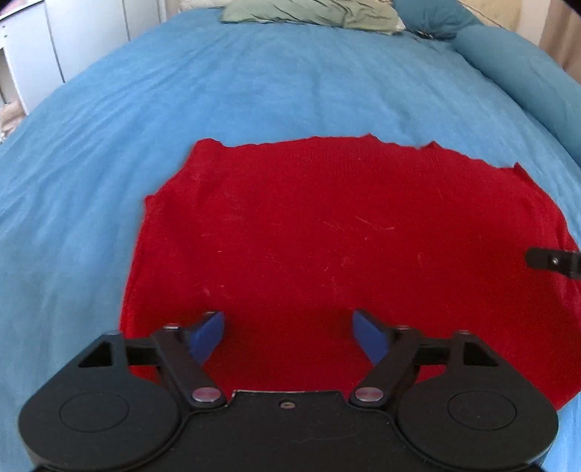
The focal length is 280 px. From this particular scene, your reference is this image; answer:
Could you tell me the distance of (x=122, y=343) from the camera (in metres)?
0.077

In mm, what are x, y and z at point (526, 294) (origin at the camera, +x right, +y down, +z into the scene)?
(187, 42, 155)

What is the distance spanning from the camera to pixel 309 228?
0.595ft

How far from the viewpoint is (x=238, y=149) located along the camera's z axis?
0.775 feet

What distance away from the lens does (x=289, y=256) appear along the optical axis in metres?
0.166

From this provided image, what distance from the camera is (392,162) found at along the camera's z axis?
9.21 inches

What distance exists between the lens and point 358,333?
126 mm

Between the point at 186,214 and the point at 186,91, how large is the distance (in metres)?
0.244

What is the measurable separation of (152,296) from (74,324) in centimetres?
6.6

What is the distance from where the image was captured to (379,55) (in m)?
0.515

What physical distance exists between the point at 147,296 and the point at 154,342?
0.067 metres

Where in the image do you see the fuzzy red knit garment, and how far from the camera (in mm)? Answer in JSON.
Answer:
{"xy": [327, 233], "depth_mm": 180}

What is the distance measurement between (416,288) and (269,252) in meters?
0.095

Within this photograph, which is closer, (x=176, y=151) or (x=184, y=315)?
(x=184, y=315)

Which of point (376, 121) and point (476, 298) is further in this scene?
point (376, 121)

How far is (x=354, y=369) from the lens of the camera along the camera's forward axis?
0.424 feet

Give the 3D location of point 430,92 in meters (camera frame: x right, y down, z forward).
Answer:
(0.247, -0.261, 0.396)
